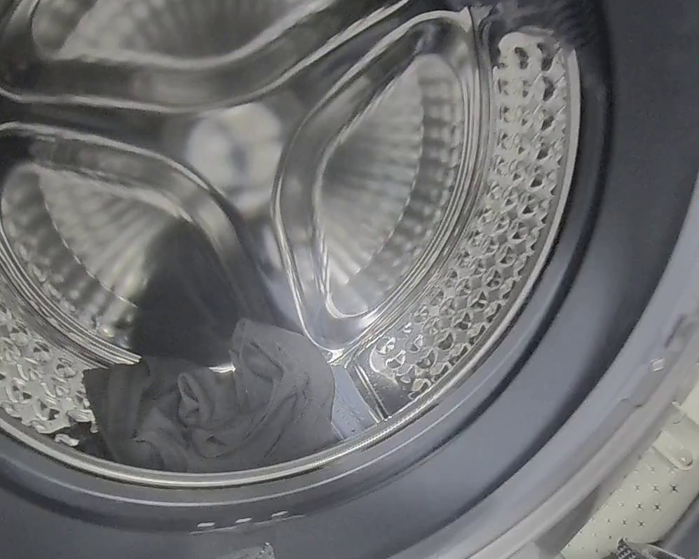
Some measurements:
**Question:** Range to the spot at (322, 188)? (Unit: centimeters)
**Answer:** 35.7cm

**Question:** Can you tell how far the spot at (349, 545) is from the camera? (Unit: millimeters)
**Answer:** 150mm

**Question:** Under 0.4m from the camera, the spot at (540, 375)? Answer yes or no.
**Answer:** yes

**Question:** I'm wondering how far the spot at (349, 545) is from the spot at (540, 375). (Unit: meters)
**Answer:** 0.132m

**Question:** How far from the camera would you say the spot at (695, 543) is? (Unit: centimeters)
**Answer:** 22.4cm

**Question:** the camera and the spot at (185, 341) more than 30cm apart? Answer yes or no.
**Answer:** yes

